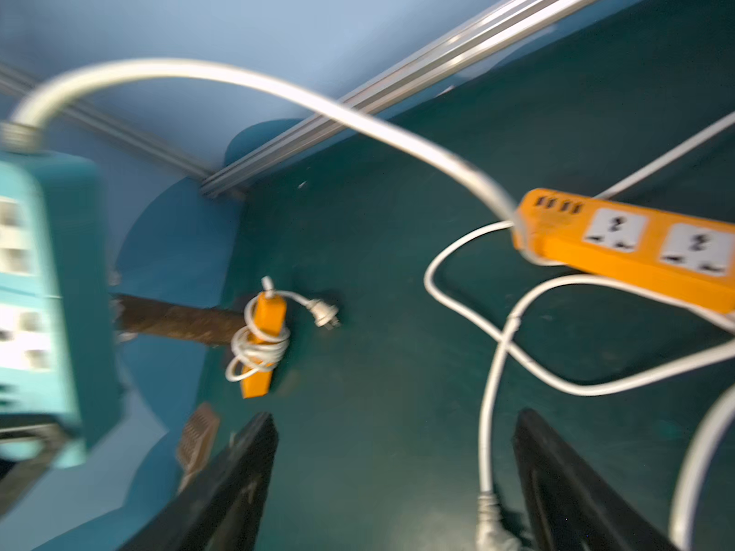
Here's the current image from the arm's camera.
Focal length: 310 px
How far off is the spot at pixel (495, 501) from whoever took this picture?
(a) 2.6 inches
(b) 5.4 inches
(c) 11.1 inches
(c)

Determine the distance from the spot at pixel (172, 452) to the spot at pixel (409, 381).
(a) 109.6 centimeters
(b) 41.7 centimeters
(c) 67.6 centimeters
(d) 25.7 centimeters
(c)

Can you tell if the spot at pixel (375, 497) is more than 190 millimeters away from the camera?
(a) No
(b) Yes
(b)

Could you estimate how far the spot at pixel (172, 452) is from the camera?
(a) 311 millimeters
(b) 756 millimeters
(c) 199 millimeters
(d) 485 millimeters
(b)

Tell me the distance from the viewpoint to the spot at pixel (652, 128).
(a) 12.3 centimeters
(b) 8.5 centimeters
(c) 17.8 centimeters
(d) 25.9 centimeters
(d)

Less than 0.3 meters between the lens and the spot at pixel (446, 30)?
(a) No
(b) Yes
(a)

